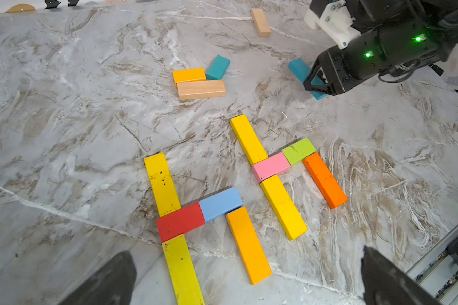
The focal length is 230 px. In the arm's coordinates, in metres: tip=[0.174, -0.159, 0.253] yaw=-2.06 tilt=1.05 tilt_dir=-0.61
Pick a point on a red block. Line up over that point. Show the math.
Red block: pixel (184, 220)
Spot straight below the gripper: (210, 280)
Gap right in the image ≈ -0.041 m
Gap up in the image ≈ 0.065 m
Image right, in the arm's axes = (cos(yaw), sin(yaw)) = (cos(-2.06), sin(-2.06)) = (-0.470, -0.883)
Image up, in the arm's axes = (-sin(yaw), cos(yaw)) = (0.883, -0.470)
Move = gap right * image right + gap up * image up = -0.041 * (-0.470, -0.883) + 0.065 * (0.883, -0.470) = (0.077, 0.006) m
Target = tip + move = (0.174, -0.159) + (0.077, 0.006) = (0.251, -0.153) m
Length of the move = sqrt(0.077^2 + 0.006^2) = 0.077 m
Already lined up (within 0.02 m)? 0.077 >= 0.02, so no
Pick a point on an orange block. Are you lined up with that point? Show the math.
Orange block: pixel (336, 197)
Spot straight below the gripper: (210, 280)
Gap right in the image ≈ 0.194 m
Gap up in the image ≈ 0.107 m
Image right, in the arm's axes = (cos(yaw), sin(yaw)) = (cos(-2.06), sin(-2.06)) = (-0.470, -0.883)
Image up, in the arm's axes = (-sin(yaw), cos(yaw)) = (0.883, -0.470)
Move = gap right * image right + gap up * image up = 0.194 * (-0.470, -0.883) + 0.107 * (0.883, -0.470) = (0.003, -0.222) m
Target = tip + move = (0.174, -0.159) + (0.003, -0.222) = (0.177, -0.381) m
Length of the move = sqrt(0.003^2 + (-0.222)^2) = 0.222 m
Lined up (within 0.02 m)? 0.222 >= 0.02, so no
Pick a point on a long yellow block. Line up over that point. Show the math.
Long yellow block: pixel (293, 223)
Spot straight below the gripper: (210, 280)
Gap right in the image ≈ 0.115 m
Gap up in the image ≈ 0.067 m
Image right, in the arm's axes = (cos(yaw), sin(yaw)) = (cos(-2.06), sin(-2.06)) = (-0.470, -0.883)
Image up, in the arm's axes = (-sin(yaw), cos(yaw)) = (0.883, -0.470)
Move = gap right * image right + gap up * image up = 0.115 * (-0.470, -0.883) + 0.067 * (0.883, -0.470) = (0.005, -0.133) m
Target = tip + move = (0.174, -0.159) + (0.005, -0.133) = (0.179, -0.292) m
Length of the move = sqrt(0.005^2 + (-0.133)^2) = 0.133 m
Already lined up (within 0.02 m)? 0.133 >= 0.02, so no
